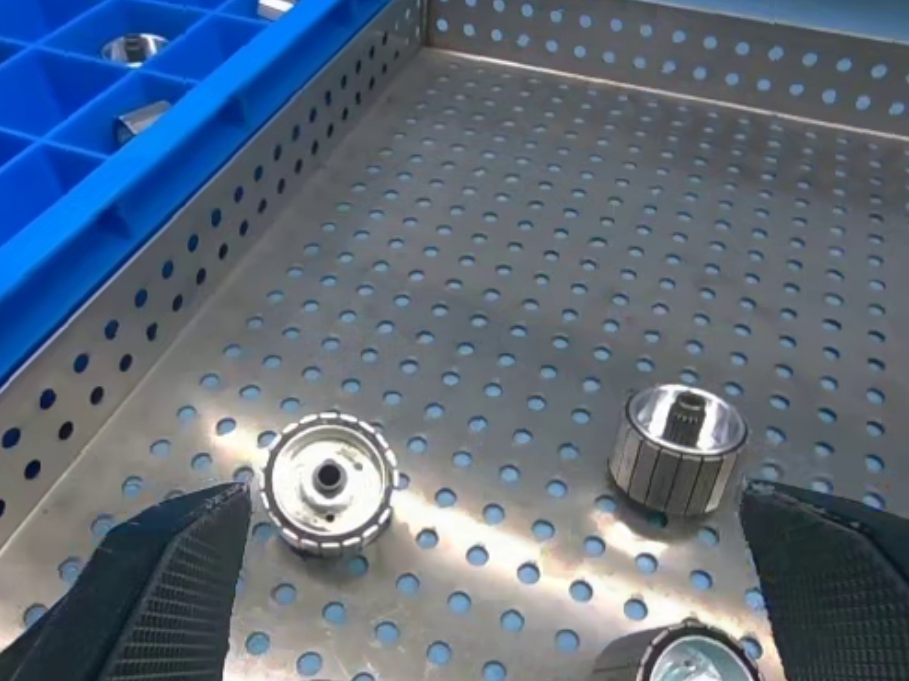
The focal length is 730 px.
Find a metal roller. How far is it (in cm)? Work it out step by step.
Location: (681, 437)
Endpoints: (656, 511), (697, 388)
Span in pixels = sqrt((697 - 656)^2 + (511 - 388)^2) = 130 px
Real span: about 4.2 cm
Distance = focal length * real span / span in pixels = 730 * 4.2 / 130 = 23.6 cm
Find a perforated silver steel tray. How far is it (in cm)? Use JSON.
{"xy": [471, 247], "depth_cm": 32.4}
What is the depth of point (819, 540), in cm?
8.5
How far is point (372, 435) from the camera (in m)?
0.220
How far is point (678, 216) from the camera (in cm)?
34.1
